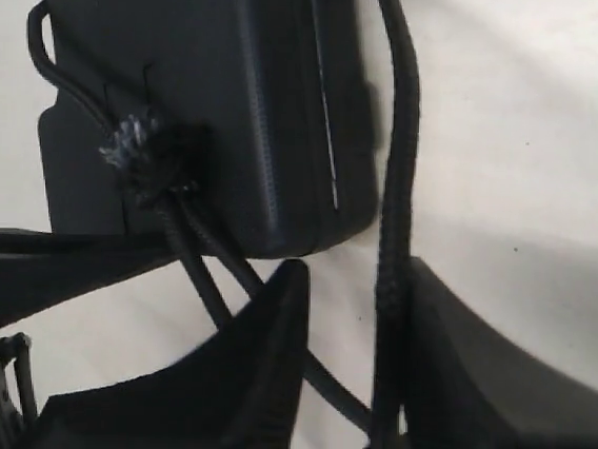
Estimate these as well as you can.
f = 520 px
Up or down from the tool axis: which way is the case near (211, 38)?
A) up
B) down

A

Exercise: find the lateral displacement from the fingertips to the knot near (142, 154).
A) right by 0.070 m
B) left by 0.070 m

B

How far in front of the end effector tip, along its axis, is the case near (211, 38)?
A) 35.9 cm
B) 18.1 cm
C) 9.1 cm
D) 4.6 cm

C

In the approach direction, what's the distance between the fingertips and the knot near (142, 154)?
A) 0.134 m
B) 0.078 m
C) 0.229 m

B

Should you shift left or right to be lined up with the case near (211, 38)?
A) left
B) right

A

